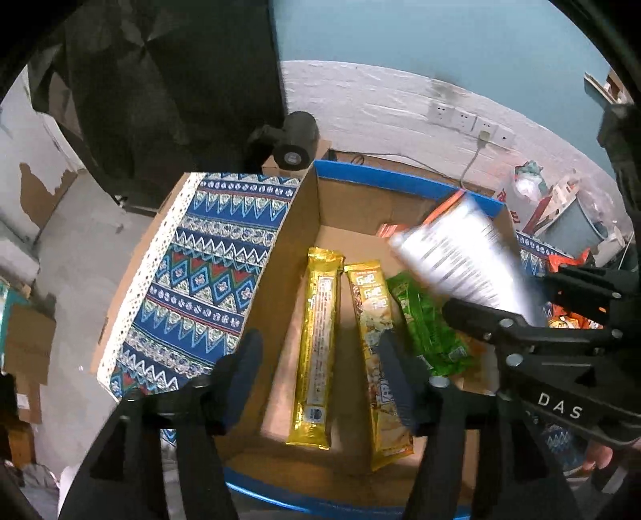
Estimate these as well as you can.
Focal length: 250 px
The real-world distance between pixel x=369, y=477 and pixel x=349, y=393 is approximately 10.2cm.
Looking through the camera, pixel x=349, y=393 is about 23.8cm away.
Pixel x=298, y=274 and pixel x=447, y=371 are 18.9cm apart.
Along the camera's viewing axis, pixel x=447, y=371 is 19.6cm out.
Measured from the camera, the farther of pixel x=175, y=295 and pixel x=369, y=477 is pixel x=175, y=295.
